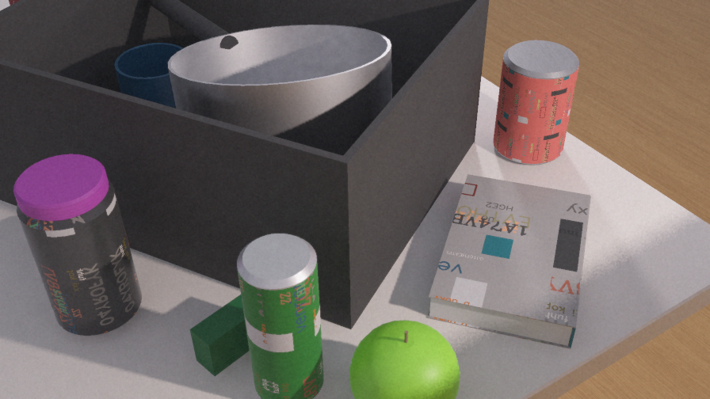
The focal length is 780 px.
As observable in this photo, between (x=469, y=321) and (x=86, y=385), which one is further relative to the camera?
(x=469, y=321)

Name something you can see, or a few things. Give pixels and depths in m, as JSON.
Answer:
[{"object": "jar", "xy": [78, 243], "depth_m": 0.574}, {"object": "can", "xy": [282, 316], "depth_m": 0.516}, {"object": "book", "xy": [513, 261], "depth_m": 0.666}]

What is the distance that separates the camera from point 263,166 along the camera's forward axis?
576mm

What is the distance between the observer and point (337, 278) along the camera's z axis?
2.008 ft

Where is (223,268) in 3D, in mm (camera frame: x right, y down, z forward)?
(-113, 60, 675)

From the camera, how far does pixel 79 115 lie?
0.64m

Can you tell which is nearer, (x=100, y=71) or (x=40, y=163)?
(x=40, y=163)

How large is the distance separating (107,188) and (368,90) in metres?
0.22

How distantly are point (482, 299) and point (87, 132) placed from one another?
353mm

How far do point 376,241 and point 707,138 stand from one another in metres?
1.96

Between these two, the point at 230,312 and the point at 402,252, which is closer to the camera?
the point at 230,312

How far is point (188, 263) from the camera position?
0.69 m

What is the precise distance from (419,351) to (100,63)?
524mm

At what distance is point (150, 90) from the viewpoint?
77.7cm

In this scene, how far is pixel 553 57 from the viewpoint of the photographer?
2.522 feet

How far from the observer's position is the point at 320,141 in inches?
25.32

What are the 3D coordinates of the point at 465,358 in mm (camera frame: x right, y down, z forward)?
(87, 126, 619)

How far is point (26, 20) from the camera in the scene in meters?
0.75
